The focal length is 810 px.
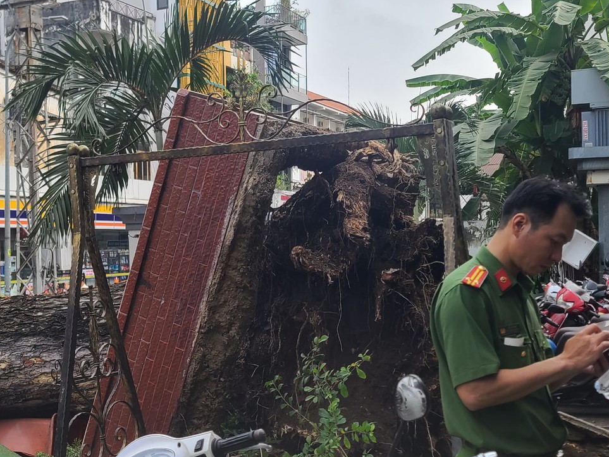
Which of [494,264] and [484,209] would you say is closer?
[494,264]

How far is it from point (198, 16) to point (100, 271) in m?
4.01

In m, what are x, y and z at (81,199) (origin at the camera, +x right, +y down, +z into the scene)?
(-1.06, -0.14, 3.80)

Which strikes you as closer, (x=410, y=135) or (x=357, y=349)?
(x=410, y=135)

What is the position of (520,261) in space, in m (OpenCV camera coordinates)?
(0.64, 0.10, 2.56)

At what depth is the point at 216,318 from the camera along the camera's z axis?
15.6 ft

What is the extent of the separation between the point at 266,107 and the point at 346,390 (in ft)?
8.45

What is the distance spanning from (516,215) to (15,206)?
21.2 m

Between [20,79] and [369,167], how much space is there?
12281 millimetres

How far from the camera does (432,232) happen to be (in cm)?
473

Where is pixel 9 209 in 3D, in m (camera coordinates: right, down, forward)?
(-7.33, -0.49, 19.50)

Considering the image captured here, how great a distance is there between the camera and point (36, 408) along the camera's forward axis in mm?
6386

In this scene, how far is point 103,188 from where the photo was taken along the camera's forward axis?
6800 millimetres

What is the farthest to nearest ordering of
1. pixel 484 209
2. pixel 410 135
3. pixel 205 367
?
pixel 484 209
pixel 205 367
pixel 410 135

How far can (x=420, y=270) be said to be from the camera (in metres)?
4.71

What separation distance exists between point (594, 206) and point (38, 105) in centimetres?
843

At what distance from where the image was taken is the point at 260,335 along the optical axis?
5003 mm

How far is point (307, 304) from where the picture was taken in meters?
4.94

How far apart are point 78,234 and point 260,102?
3.08 metres

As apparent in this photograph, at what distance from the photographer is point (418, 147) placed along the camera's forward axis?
363 centimetres

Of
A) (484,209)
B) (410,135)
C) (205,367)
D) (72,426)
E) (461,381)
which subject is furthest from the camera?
(484,209)

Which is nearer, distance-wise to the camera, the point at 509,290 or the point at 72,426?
the point at 509,290

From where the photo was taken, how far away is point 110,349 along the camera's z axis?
4220mm
